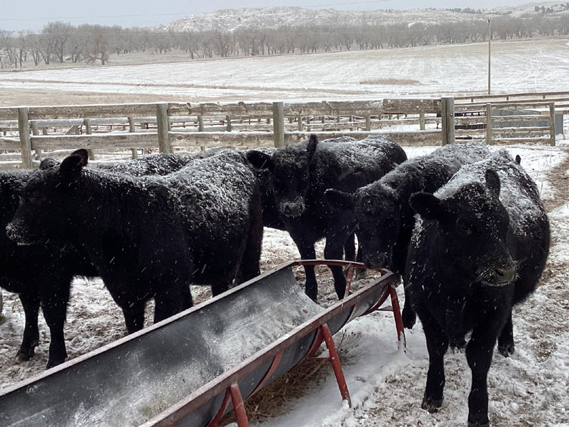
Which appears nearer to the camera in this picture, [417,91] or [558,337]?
[558,337]

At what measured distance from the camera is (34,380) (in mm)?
3155

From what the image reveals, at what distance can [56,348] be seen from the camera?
4.99 meters

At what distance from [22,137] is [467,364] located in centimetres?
922

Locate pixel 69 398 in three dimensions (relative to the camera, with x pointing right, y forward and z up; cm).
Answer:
(-111, 336, -96)

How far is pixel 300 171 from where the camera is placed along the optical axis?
6033 millimetres

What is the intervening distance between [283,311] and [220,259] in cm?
66

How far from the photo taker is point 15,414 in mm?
3063

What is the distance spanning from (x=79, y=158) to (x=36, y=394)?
72.0 inches

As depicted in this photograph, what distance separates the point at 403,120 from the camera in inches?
866

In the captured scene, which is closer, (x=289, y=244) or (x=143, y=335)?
(x=143, y=335)

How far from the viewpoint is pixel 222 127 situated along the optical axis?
25158mm

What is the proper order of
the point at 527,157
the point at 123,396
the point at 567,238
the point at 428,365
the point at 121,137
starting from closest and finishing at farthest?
the point at 123,396
the point at 428,365
the point at 567,238
the point at 121,137
the point at 527,157

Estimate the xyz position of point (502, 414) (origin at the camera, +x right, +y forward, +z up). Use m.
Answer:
(1.38, 3.87, -1.27)

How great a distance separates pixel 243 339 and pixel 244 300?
0.95 feet

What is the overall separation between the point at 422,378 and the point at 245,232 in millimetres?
1927

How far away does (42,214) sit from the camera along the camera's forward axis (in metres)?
4.54

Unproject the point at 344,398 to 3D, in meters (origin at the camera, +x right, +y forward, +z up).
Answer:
(0.39, 4.03, -1.19)

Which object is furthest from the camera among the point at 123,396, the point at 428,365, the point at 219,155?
the point at 219,155

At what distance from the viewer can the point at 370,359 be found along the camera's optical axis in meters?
4.75

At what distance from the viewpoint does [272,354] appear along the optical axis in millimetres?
3443

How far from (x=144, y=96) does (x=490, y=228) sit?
48.2m

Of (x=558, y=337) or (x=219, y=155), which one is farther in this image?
(x=219, y=155)
